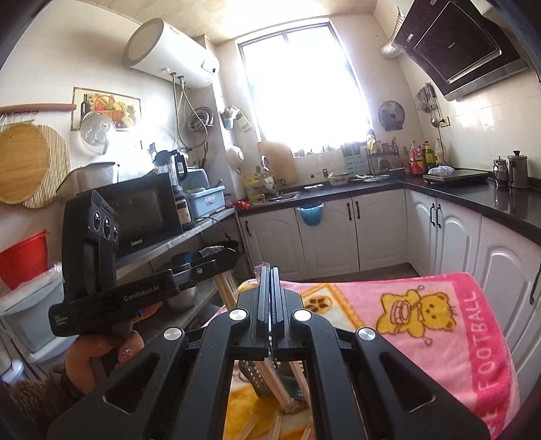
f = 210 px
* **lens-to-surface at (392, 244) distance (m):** 1.3
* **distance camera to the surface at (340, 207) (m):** 1.4
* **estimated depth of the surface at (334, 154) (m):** 1.8
